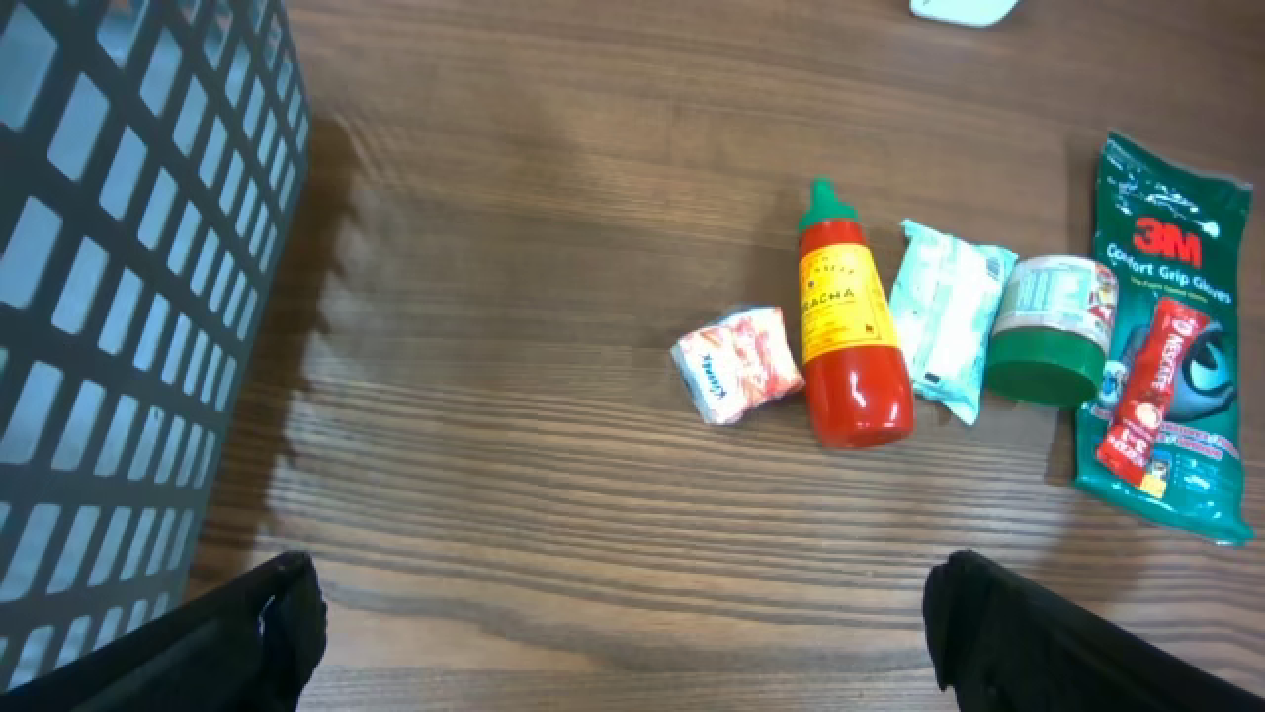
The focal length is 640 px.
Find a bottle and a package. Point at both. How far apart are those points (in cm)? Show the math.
Bottle: pixel (854, 362), depth ≈ 37.0 cm
Package: pixel (951, 279), depth ≈ 43.0 cm
Gap across the image ≈ 10.3 cm
Depth gap = 43.0 − 37.0 = 6.0 cm
Distance = √(gap across the image² + depth gap²) = √(10.3² + 6.0²) = 11.9 cm
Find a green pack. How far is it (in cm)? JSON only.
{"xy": [1171, 208], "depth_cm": 50.1}
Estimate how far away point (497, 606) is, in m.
0.35
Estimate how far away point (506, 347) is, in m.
0.39
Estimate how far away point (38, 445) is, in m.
0.18
